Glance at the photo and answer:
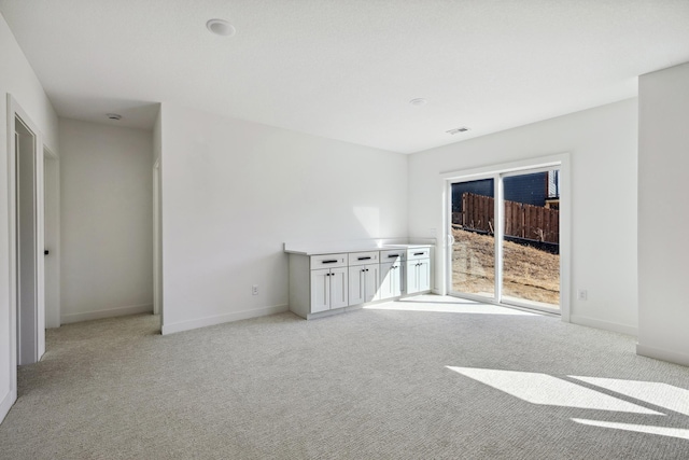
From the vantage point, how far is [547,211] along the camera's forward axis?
4238 millimetres

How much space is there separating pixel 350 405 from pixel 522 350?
73.6 inches

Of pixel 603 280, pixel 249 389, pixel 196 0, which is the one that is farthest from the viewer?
pixel 603 280

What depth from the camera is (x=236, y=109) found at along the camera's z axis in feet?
12.2

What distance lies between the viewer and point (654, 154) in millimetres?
2832

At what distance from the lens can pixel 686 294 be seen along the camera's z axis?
8.84 feet

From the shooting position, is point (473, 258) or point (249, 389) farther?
point (473, 258)

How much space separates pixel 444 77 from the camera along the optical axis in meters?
2.90

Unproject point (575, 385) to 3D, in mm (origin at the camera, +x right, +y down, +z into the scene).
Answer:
(1693, 1137, 2365)

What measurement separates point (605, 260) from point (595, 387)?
189 cm

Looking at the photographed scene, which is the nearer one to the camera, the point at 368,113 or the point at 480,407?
the point at 480,407

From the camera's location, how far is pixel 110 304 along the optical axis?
4.29 metres

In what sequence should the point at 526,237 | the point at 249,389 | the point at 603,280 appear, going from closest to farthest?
the point at 249,389
the point at 603,280
the point at 526,237

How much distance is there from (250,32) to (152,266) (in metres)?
3.63

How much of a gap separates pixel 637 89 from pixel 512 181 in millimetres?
1701

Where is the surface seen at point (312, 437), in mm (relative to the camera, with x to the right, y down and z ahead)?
(-177, 1156, 1795)

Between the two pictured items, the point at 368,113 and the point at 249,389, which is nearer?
the point at 249,389

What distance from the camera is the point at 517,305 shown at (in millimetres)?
4598

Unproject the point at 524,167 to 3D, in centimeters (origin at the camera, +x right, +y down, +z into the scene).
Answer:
(244, -84, 436)

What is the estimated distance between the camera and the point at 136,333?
357cm

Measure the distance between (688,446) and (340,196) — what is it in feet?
13.8

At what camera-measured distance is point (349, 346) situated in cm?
316

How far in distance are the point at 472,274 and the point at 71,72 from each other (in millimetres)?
5391
